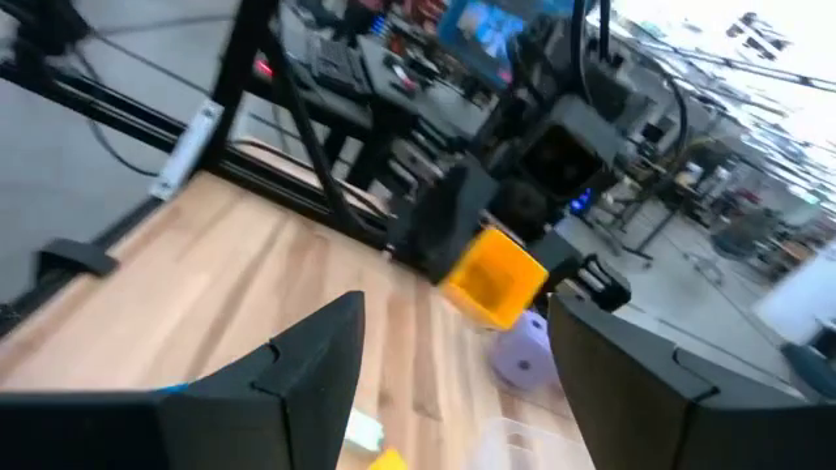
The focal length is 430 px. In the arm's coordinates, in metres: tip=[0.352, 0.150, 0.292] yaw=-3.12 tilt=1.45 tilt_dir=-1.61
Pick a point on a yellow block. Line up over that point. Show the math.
Yellow block: pixel (494, 280)
Going straight down, the gripper lands: below the image
Gap right in the image ≈ 0.034 m
Gap up in the image ≈ 0.063 m
Image right, in the arm's axes = (cos(yaw), sin(yaw)) = (cos(-3.12), sin(-3.12)) = (-1.000, -0.022)
Image up, in the arm's axes = (-sin(yaw), cos(yaw)) = (0.022, -1.000)
Move = gap right · image right + gap up · image up = 0.034 · (-1.000, -0.022) + 0.063 · (0.022, -1.000) = (-0.033, -0.064) m
Goal = tip + move = (0.352, 0.150) + (-0.033, -0.064) = (0.319, 0.086) m
Distance to move = √((-0.033)² + (-0.064)²) = 0.072 m
Lined up before the move (within 0.02 m)? 0.072 ≥ 0.02, so no
